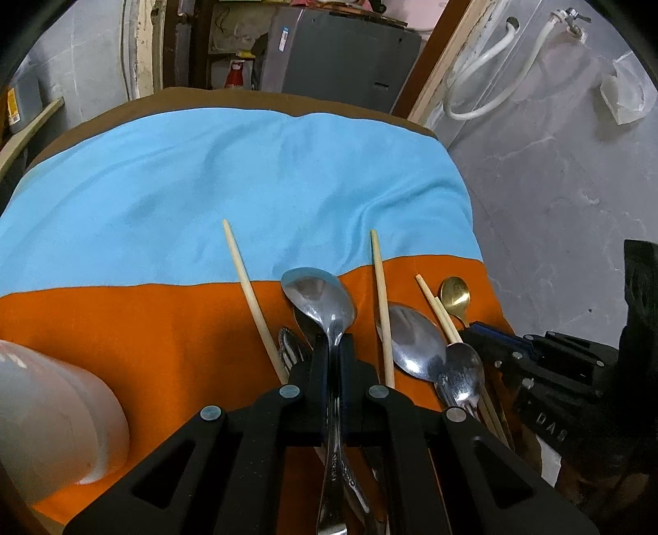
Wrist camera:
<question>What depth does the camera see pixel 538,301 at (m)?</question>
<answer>0.445 m.</answer>
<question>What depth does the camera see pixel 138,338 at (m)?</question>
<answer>0.097 m.</answer>
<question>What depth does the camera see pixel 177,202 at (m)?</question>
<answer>0.132 m.</answer>
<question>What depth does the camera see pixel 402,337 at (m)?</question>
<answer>0.137 m.</answer>
